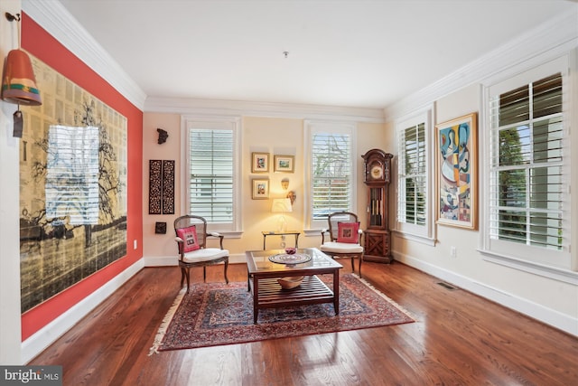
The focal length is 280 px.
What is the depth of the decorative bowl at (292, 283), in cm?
295.9
